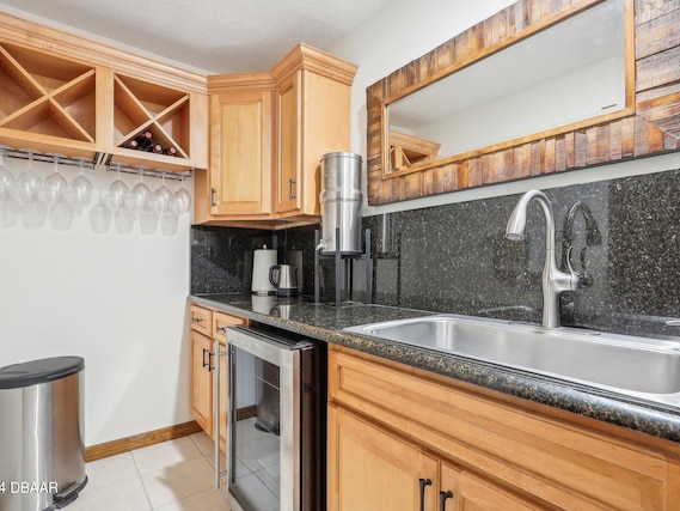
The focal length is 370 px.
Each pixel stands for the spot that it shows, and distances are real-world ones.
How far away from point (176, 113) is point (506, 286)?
2.24 meters

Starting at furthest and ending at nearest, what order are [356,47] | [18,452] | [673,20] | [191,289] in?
1. [191,289]
2. [356,47]
3. [18,452]
4. [673,20]

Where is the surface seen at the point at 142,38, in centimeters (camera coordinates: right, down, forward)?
(-117, -128, 223)

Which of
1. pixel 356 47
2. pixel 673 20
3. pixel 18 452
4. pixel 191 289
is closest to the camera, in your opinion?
pixel 673 20

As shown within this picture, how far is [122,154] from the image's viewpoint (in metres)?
2.03

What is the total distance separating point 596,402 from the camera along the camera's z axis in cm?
59

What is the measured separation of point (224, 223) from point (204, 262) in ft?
1.02

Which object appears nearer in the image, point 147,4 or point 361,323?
point 361,323

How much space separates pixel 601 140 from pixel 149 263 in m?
2.40

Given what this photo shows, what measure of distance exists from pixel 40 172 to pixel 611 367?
269 centimetres

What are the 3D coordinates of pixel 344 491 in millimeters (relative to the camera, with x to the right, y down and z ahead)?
(15, 709, 1125)

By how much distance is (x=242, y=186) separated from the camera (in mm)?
2277

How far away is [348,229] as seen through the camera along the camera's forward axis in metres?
1.87

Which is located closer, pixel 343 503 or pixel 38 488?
pixel 343 503

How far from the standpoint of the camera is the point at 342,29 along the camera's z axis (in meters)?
2.13

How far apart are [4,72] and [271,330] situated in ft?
6.27

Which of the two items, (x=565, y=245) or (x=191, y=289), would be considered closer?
(x=565, y=245)

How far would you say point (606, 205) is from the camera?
1.12m

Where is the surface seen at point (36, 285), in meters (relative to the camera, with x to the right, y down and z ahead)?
(-1.64, 0.16, 2.04)

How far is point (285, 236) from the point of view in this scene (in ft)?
8.97

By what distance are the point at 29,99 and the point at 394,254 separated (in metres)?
2.09

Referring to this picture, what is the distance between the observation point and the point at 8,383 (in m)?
1.69

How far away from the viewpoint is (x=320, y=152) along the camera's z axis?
2.05m
